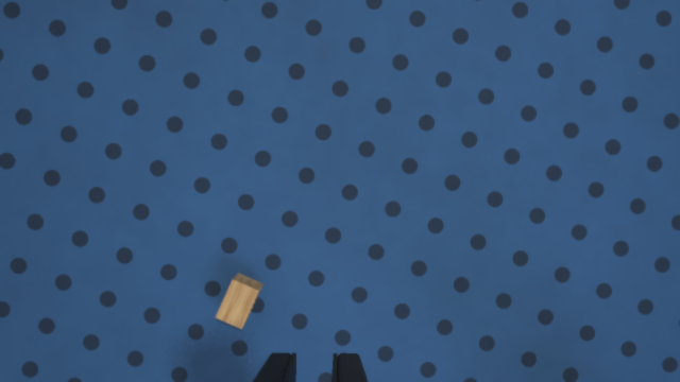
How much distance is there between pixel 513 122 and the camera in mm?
364

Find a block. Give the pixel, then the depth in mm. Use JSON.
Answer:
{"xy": [239, 300], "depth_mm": 338}

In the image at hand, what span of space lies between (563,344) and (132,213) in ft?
1.099

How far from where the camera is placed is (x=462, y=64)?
14.24 inches

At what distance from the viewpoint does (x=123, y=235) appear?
0.358 meters

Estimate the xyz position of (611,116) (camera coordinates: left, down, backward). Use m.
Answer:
(-0.202, -0.056, -0.366)

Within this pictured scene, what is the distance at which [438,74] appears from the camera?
36.1 cm

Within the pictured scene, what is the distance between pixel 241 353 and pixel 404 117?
0.212m

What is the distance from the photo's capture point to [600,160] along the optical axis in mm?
366

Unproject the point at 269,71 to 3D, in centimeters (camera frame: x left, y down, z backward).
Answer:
(5.2, -8.7, -35.8)

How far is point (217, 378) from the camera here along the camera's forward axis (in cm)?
36.2

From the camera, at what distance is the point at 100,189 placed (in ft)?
1.170

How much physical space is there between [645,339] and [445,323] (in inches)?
6.01

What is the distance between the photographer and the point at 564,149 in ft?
1.198

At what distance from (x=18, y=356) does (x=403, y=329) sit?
28.2cm
